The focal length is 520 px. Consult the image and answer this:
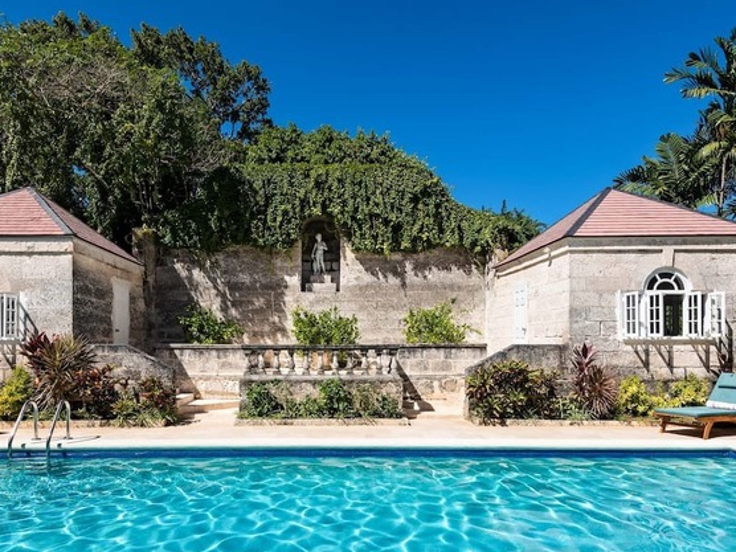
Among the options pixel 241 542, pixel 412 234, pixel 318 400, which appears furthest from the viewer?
pixel 412 234

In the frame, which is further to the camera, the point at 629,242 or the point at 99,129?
the point at 99,129

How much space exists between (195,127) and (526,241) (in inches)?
463

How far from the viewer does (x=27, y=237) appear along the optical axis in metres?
10.4

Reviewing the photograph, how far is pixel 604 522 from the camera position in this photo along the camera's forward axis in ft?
20.9

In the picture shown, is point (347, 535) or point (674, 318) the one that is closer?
point (347, 535)

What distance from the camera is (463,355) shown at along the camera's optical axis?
14468 millimetres

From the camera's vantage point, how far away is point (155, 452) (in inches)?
319

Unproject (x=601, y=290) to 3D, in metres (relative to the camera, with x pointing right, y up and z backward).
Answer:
(5.03, -0.32, -11.80)

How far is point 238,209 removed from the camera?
674 inches

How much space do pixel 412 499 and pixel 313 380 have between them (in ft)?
14.6

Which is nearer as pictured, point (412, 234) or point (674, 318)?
point (674, 318)

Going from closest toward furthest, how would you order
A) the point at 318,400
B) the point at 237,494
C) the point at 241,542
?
the point at 241,542 → the point at 237,494 → the point at 318,400

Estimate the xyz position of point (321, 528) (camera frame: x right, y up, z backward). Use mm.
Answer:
(-559, -2934, -5958)

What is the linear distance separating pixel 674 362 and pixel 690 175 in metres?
7.97

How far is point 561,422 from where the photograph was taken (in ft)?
35.1

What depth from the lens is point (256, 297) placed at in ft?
57.5

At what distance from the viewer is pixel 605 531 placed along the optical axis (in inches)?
241

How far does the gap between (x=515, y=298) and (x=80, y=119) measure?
1436 cm

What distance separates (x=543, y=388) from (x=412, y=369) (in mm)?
4040

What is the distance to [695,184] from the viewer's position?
17.1 m

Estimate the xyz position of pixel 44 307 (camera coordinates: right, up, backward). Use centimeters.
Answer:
(-697, -69, -1045)

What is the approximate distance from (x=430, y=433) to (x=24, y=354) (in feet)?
26.7
